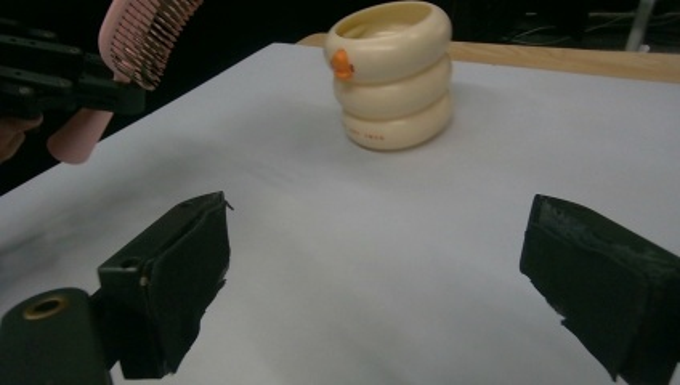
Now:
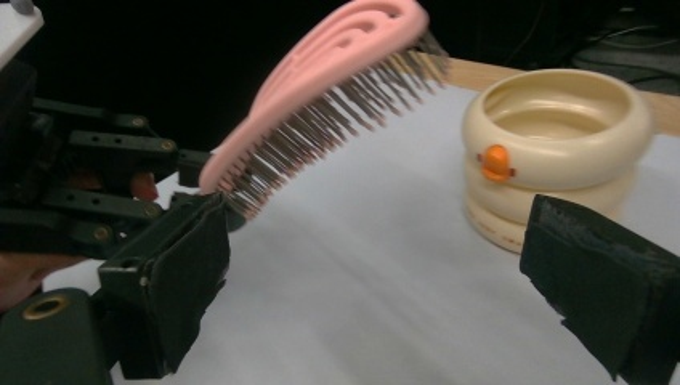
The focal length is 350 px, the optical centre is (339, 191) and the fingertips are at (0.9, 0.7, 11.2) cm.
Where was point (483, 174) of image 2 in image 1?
[336, 76]
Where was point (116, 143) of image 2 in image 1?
[31, 44]
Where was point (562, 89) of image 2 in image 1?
[399, 20]
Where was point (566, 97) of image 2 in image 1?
[403, 23]
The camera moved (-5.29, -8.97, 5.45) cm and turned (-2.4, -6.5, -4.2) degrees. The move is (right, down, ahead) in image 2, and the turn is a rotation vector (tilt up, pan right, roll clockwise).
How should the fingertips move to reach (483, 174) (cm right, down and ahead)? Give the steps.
In image 1: (336, 76)
Lens distortion: small
With the camera's turn undone = (336, 76) rotated by (2.4, 6.5, 4.2) degrees = (385, 60)
Disparity in y = 60 - 174 = -114 px
Pixels from centre = 60 - 191 = -131 px
Depth = (focal length * move down - pixels from centre * move ahead) / disparity = (350 * (-8.97) - (-131) * 5.45) / (-114) = (-3139.5 - (-713.95)) / (-114) = -2425.55 / (-114) = 21.3 cm
Right of the camera = (x - centre x) * depth / focal length = (483 - 339) * 21.3 / 350 = 8.8 cm
Down from the camera = (y - centre y) * depth / focal length = (174 - 191) * 21.3 / 350 = -1.0 cm
From the fingertips = (right, down, depth) - fingertips = (8.8, -1.0, 21.3) - (0.9, 0.7, 11.2) = (7.9, -1.7, 10.1) cm
Would the fingertips close on that exact spot? no
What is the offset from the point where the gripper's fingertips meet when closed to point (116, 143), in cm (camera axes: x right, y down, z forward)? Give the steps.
In image 1: (31, 44)
Lens distortion: small
With the camera's turn undone = (31, 44) rotated by (2.4, 6.5, 4.2) degrees = (101, 20)
Disparity in y = 20 - 143 = -123 px
Pixels from centre = 20 - 191 = -171 px
Depth = (focal length * move down - pixels from centre * move ahead) / disparity = (350 * (-8.97) - (-171) * 5.45) / (-123) = (-3139.5 - (-931.95)) / (-123) = -2207.55 / (-123) = 17.9 cm
Right of the camera = (x - centre x) * depth / focal length = (116 - 339) * 17.9 / 350 = -11.4 cm
Down from the camera = (y - centre y) * depth / focal length = (143 - 191) * 17.9 / 350 = -2.5 cm
From the fingertips = (right, down, depth) - fingertips = (-11.4, -2.5, 17.9) - (0.9, 0.7, 11.2) = (-12.3, -3.2, 6.7) cm
Would the fingertips close on that exact spot? no
